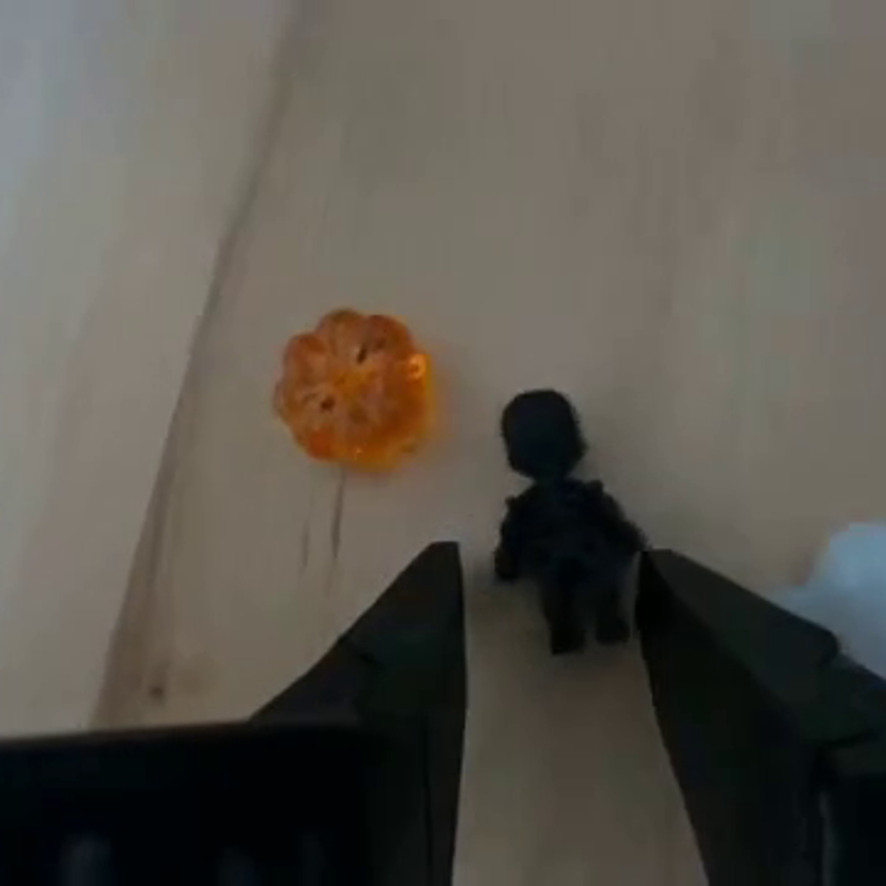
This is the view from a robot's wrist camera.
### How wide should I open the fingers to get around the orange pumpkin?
About 2.3 cm

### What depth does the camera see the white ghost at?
About 10.5 cm

